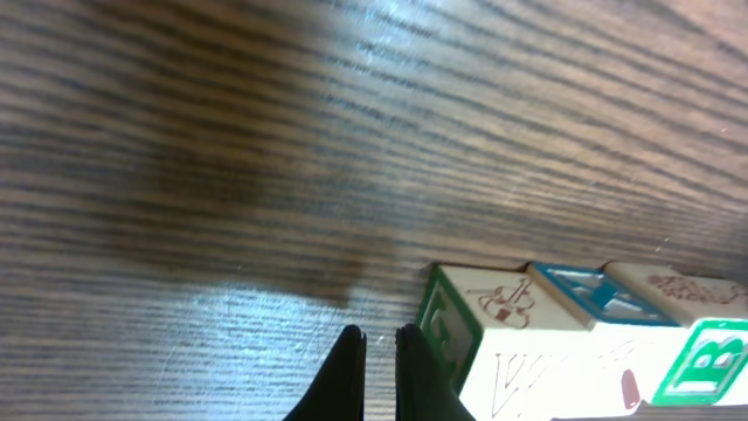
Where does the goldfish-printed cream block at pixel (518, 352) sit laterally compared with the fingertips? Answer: Probably 1.3 in to the right.
